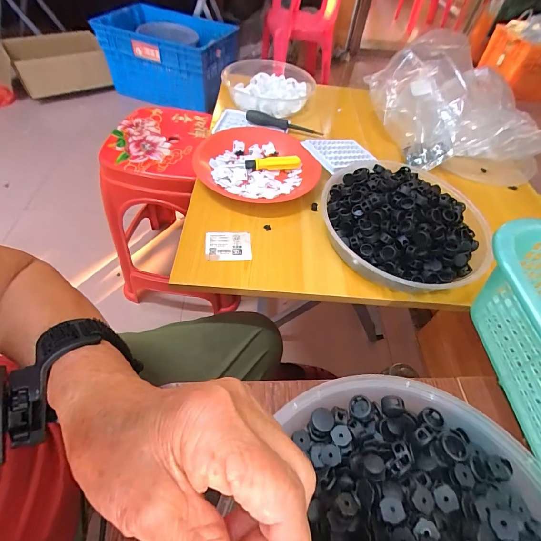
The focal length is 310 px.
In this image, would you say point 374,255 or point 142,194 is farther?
point 142,194

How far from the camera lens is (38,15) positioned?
65.38 inches

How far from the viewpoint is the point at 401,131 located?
0.594 meters

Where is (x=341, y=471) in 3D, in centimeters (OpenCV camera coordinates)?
(4.8, 13.6, 20.9)

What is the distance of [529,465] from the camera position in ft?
0.699

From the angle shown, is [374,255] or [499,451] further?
[374,255]

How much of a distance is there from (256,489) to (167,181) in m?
0.569

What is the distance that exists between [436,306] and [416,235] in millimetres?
93

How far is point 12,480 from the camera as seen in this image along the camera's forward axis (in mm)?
221

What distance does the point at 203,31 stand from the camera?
1.397 metres

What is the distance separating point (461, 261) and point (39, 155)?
6.428 ft

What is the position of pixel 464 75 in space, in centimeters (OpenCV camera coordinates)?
(36.4, -36.6, 58.2)

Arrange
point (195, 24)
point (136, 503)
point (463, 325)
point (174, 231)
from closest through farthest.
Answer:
point (136, 503) → point (463, 325) → point (174, 231) → point (195, 24)

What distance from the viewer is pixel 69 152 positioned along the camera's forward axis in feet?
5.093

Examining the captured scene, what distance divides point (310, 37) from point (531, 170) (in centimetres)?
163.8

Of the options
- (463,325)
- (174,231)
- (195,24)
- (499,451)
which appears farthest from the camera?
(195,24)

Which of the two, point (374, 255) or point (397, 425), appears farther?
point (374, 255)

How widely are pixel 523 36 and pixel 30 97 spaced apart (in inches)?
108.67

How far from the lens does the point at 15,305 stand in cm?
22.6

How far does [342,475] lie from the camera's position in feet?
0.681

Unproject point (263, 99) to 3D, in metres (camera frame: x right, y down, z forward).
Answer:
(-0.013, -0.312, 0.567)

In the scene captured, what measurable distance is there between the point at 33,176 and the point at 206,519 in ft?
6.807

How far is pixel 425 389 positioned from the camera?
23.6cm
